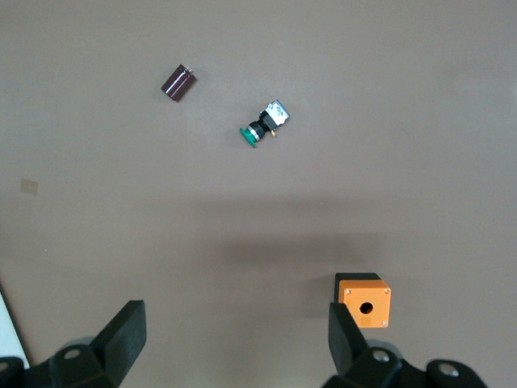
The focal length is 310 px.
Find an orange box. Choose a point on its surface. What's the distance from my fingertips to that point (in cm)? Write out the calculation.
Where the fingertips would meet: at (239, 309), depth: about 16.4 cm
Orange box: at (365, 293), depth: about 51.0 cm
Ahead = object depth - fingertip depth = 51.0 - 16.4 = 34.6 cm
Right of the fingertips: about 18.3 cm
Down from the fingertips: about 10.0 cm
Total distance = sqrt(ahead^2 + right^2 + down^2) = sqrt(34.6^2 + 18.3^2 + 10.0^2) = 40.4 cm
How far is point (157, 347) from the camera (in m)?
0.593
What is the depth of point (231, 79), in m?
0.510
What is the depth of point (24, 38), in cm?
50.0
